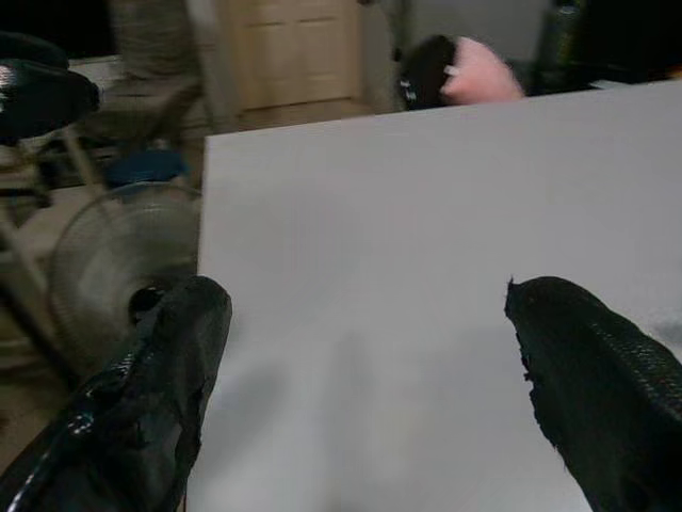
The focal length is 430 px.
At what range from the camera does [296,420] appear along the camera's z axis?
205mm

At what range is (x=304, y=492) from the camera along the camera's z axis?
178 millimetres

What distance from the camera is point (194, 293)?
8.6 centimetres

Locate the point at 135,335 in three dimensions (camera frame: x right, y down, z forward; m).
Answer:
(-0.035, 0.014, 0.073)

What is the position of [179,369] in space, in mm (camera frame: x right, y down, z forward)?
(-27, 20, 73)

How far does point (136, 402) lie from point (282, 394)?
16.2cm

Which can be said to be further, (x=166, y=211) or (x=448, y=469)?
(x=166, y=211)

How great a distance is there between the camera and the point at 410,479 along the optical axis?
0.590 ft

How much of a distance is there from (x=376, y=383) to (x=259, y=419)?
60 millimetres

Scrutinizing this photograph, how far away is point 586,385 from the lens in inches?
2.78

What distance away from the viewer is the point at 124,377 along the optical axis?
64 mm

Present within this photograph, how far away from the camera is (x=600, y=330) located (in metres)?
0.072

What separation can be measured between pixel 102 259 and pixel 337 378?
754 mm

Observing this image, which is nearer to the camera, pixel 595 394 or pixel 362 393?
pixel 595 394

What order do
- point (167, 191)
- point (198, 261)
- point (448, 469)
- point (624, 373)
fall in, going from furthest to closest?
point (167, 191) → point (198, 261) → point (448, 469) → point (624, 373)

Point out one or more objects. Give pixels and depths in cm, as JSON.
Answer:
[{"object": "floor fan", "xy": [117, 268], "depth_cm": 82.5}]

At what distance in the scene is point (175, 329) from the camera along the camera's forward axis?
0.076 meters

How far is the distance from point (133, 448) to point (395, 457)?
0.150m
